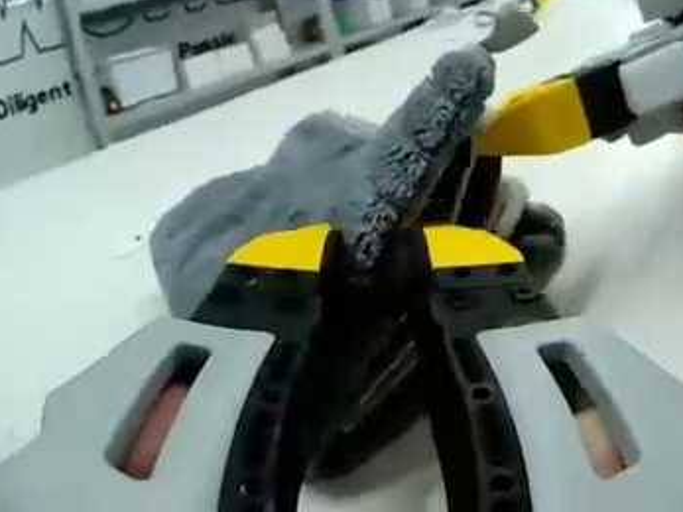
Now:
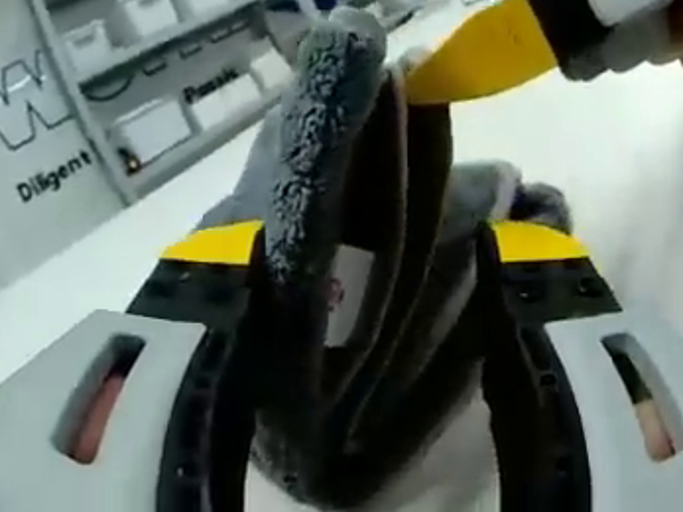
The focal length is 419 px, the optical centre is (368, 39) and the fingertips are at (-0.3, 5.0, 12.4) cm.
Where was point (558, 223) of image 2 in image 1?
[556, 245]
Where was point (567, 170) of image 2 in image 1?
[564, 194]
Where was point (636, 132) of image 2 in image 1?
[630, 173]
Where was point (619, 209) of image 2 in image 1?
[596, 234]
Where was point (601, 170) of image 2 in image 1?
[589, 197]
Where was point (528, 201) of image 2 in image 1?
[532, 220]
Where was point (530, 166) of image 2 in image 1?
[536, 187]
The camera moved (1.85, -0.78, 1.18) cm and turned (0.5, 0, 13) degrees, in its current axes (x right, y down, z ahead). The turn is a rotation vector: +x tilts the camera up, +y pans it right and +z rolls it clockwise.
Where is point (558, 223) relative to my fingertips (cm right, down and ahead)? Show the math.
Match in image 1: (556, 245)
Lens distortion: too large to triangulate
Estimated depth ≈ 15.7 cm
Right of the camera ≈ 8.3 cm
Down from the camera ≈ 8.1 cm
Offset = (right, down, depth) - fingertips = (8.3, 8.1, 15.7) - (-0.3, 5.0, 12.4) = (8.6, 3.1, 3.3) cm
Between the fingers? no
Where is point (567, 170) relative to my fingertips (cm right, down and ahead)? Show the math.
Match in image 1: (564, 194)
Lens distortion: too large to triangulate
Estimated depth ≈ 21.1 cm
Right of the camera ≈ 11.4 cm
Down from the camera ≈ 7.5 cm
Offset = (right, down, depth) - fingertips = (11.4, 7.5, 21.1) - (-0.3, 5.0, 12.4) = (11.7, 2.5, 8.7) cm
Between the fingers? no
